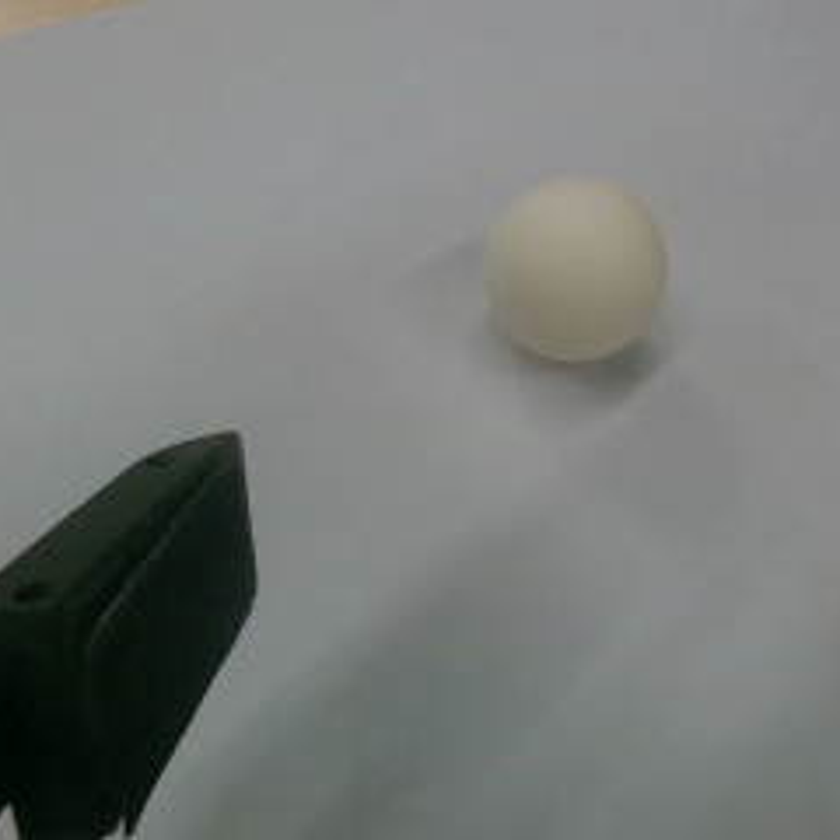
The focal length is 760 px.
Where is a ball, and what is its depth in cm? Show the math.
Position in the image: (579, 267)
Opposite edges: (484, 271), (666, 271)
Apparent size = 666 - 484 = 182 px
True size: about 3.8 cm
Depth = focal length * true size / apparent size = 760 * 3.8 / 182 = 15.9 cm
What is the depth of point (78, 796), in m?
0.06
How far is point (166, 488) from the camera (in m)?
0.07
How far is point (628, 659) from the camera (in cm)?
14.1
